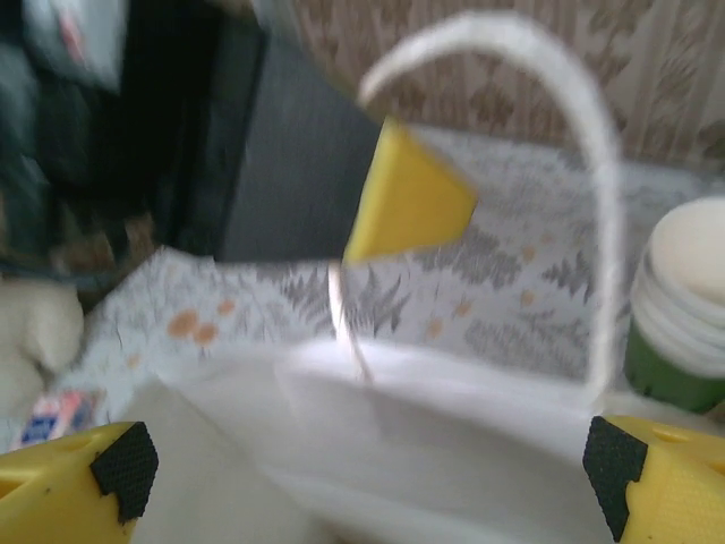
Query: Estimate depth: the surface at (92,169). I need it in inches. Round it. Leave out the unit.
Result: 4
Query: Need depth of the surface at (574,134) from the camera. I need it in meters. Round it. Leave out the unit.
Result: 0.58
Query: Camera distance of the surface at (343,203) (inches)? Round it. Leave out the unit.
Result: 4
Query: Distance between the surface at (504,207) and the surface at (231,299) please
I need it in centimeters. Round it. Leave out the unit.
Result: 34
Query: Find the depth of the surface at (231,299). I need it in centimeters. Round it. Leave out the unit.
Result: 53
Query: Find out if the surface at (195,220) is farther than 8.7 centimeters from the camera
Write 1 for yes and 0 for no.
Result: 1
